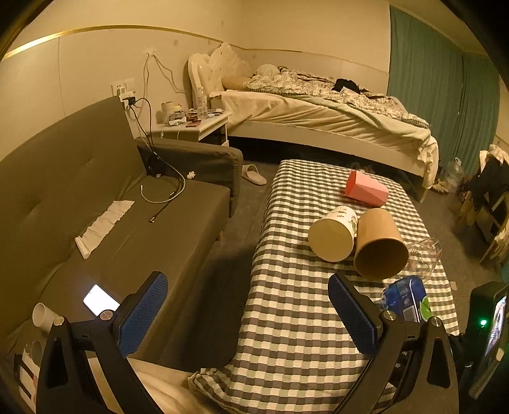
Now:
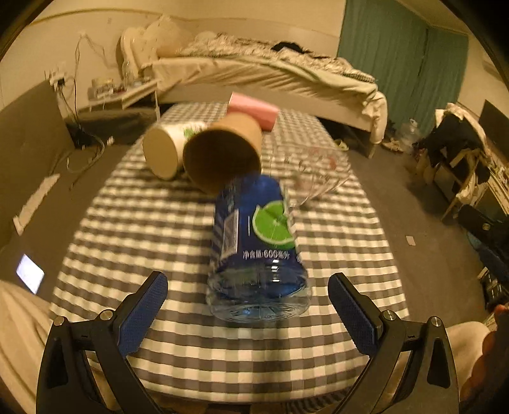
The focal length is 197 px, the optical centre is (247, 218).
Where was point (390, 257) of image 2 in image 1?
[455, 315]
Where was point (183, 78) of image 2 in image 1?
[253, 114]
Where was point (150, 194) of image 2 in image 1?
[320, 276]
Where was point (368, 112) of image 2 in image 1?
[422, 157]
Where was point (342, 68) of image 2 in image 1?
[400, 113]
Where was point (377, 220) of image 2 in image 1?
[449, 289]
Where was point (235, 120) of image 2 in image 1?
[390, 223]
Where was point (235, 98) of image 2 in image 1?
[359, 177]
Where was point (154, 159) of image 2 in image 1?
[322, 244]
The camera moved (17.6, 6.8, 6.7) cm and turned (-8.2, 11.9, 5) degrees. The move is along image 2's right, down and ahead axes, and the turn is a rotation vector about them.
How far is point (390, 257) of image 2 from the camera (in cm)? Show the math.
Same point in image 1: (455, 315)
Lens distortion: too large to triangulate
Estimated depth ~ 19.4 cm
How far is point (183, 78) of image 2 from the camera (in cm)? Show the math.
Same point in image 1: (253, 114)
Lens distortion: too large to triangulate
Estimated depth ~ 110.5 cm
